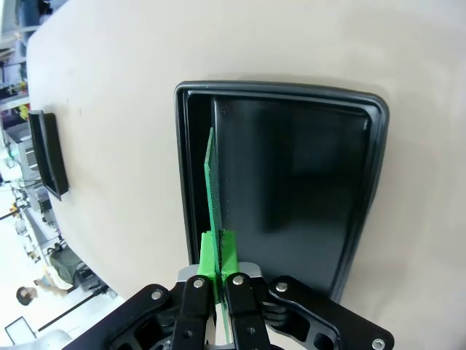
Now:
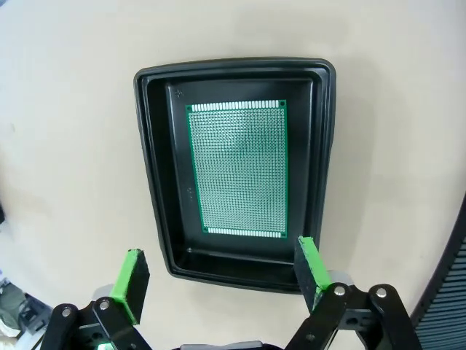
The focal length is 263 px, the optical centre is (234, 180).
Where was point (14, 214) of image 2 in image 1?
[76, 186]
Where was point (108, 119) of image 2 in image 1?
[159, 122]
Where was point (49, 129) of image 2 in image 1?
[110, 120]
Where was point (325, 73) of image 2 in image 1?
[376, 112]
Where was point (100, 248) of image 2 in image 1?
[144, 237]
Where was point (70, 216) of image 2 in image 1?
[122, 202]
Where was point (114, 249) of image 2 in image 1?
[156, 243]
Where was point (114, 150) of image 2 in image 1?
[163, 153]
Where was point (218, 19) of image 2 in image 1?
[269, 31]
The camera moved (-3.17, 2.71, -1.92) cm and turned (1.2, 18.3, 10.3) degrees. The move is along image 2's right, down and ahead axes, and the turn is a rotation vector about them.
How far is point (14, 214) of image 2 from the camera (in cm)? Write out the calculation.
Match in image 1: (76, 186)
Lens distortion: too large to triangulate
Depth by eye ≈ 33.8 cm
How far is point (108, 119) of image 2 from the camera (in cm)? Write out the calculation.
Match in image 1: (159, 122)
Lens distortion: too large to triangulate
Depth by eye ≈ 22.4 cm
